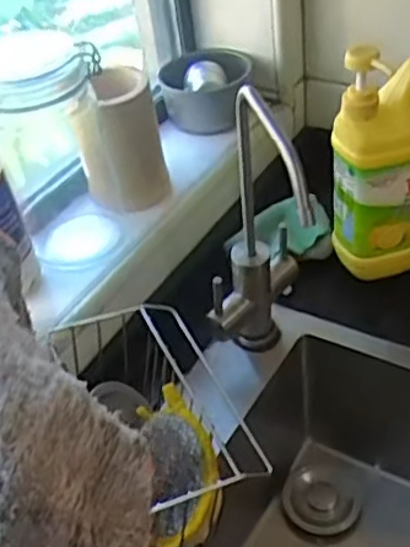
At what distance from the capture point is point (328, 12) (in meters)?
1.31

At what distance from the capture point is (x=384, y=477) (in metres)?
0.79

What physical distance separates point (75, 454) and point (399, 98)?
507 millimetres

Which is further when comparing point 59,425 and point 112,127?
point 112,127

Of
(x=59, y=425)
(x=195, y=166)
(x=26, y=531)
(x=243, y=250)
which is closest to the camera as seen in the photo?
(x=26, y=531)

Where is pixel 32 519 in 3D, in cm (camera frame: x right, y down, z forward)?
(-5.9, 8.3, 24.6)

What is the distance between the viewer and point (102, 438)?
0.29 metres

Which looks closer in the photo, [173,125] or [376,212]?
[376,212]

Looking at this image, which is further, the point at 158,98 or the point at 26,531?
the point at 158,98

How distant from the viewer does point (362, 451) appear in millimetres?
798

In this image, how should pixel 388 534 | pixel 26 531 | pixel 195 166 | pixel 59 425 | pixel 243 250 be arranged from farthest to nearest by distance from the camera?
pixel 195 166 > pixel 388 534 > pixel 243 250 > pixel 59 425 > pixel 26 531

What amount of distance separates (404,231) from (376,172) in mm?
88

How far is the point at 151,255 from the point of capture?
2.366 ft

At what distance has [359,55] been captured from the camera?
0.62 m

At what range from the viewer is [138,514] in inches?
11.42

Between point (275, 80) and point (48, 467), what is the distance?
27.77 inches

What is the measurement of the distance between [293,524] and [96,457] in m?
0.53

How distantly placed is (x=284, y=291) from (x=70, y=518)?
0.51 metres

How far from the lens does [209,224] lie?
0.78 m

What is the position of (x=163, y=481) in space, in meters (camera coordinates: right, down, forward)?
(-0.033, 0.165, 0.573)

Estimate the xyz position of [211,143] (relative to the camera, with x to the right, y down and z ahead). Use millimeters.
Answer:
(8, -148, 842)

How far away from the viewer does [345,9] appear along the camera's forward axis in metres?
1.31

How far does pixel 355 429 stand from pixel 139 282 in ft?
0.93
